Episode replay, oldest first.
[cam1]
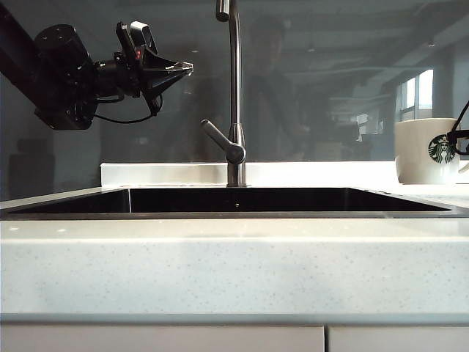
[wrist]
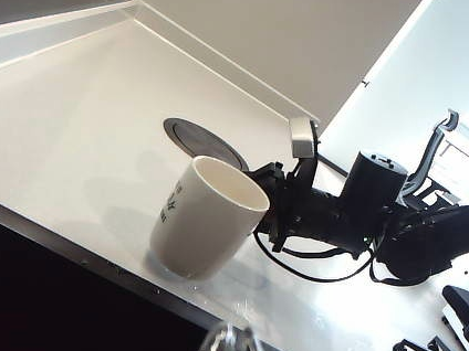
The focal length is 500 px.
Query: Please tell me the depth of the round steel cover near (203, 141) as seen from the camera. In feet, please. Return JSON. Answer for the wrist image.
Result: {"value_ft": 2.9}
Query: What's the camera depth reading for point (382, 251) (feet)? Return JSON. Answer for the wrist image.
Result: {"value_ft": 1.8}
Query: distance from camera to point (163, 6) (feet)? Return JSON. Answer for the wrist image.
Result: {"value_ft": 4.3}
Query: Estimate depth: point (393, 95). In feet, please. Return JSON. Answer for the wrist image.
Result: {"value_ft": 11.8}
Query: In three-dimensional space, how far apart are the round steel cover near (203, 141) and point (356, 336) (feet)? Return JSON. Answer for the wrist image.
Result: {"value_ft": 1.4}
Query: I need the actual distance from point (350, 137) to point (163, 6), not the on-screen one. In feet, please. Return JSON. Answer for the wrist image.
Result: {"value_ft": 8.8}
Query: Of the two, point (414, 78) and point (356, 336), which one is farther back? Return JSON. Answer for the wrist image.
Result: {"value": "point (414, 78)"}
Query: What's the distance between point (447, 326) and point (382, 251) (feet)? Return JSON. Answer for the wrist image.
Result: {"value_ft": 9.2}
